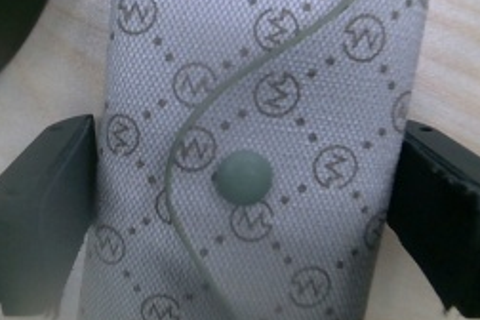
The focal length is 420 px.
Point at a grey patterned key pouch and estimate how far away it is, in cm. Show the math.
Position in the image: (263, 54)
Endpoints: (99, 133), (395, 164)
Size in the image = √((395 - 99)² + (164 - 133)²) = 298 px
True size ≈ 5.8 cm
Depth = focal length · true size / size in the image = 420 · 5.8 / 298 = 8.2 cm
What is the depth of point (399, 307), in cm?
10.8
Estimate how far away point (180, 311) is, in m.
0.086
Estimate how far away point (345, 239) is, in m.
0.079
